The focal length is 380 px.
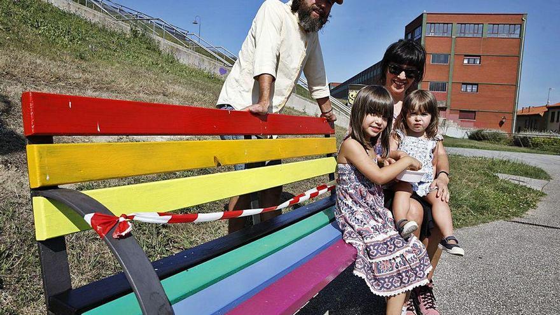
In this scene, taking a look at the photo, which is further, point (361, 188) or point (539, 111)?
point (539, 111)

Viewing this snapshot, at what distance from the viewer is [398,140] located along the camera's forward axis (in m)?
2.71

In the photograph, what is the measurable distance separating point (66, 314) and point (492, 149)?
72.4 feet

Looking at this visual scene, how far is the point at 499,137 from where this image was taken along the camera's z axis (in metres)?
28.6

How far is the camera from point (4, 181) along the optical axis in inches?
116

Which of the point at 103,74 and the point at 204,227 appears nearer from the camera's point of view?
the point at 204,227

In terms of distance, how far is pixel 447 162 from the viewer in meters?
2.82

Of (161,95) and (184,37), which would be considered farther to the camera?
(184,37)

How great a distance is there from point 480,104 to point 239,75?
55.2 m

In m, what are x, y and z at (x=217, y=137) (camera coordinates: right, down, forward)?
(-1.04, -0.33, 6.36)

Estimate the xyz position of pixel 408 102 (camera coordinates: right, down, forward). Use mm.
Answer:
(903, -388, 2682)

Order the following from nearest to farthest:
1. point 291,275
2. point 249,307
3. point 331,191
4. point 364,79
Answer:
point 249,307 < point 291,275 < point 331,191 < point 364,79

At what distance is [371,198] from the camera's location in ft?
7.88

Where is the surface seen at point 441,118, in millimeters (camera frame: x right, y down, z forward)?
(19835, -4851, 47062)

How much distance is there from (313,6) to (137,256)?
7.22 feet

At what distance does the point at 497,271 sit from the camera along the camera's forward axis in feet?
10.7

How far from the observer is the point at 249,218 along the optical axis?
342cm

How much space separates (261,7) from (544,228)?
434 cm

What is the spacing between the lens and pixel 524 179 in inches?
321

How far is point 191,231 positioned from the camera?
125 inches

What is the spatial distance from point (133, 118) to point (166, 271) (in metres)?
0.63

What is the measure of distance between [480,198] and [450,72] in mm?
50274

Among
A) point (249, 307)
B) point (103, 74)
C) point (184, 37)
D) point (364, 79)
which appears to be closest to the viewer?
point (249, 307)
